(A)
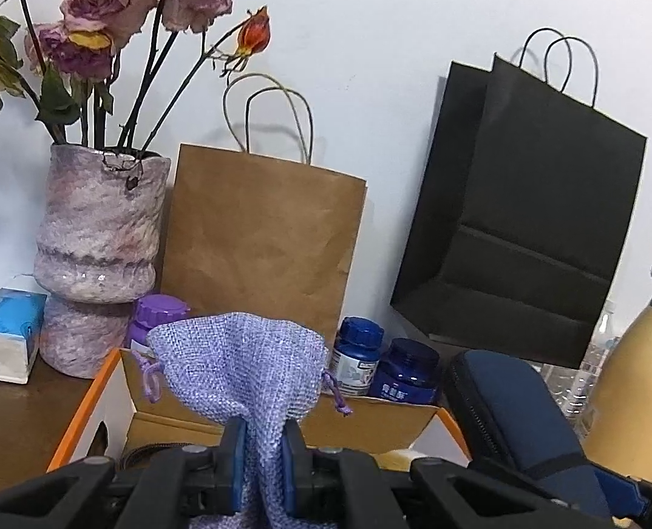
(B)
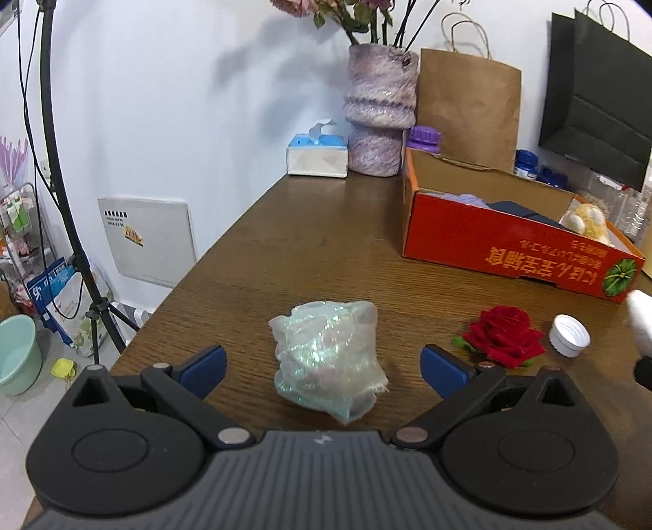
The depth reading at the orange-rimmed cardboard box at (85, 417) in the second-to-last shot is 10.3 inches.
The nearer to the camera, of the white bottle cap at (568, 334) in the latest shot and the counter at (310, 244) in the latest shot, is the white bottle cap.
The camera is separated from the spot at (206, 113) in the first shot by 19.2 inches.
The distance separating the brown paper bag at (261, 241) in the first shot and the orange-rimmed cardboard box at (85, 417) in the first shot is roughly 10.0 inches.
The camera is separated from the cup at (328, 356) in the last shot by 5.3 inches.
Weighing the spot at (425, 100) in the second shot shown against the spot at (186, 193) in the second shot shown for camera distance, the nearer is the spot at (425, 100) in the second shot shown.
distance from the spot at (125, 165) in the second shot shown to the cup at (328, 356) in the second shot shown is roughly 36.7 inches
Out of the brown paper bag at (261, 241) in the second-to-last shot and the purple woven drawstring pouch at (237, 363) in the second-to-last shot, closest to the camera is the purple woven drawstring pouch.
